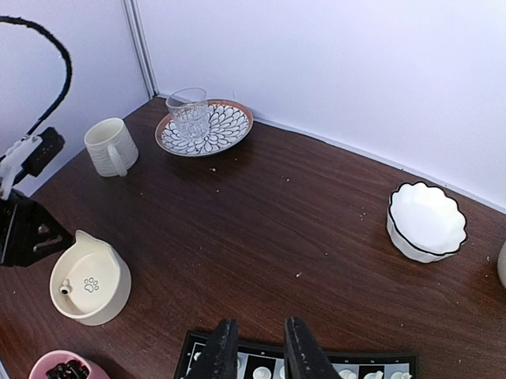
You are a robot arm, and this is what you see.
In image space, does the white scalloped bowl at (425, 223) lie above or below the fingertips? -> above
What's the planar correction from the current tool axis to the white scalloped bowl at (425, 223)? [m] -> 0.272 meters right, then 0.117 meters down
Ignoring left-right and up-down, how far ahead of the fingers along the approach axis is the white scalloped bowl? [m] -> 0.259 meters
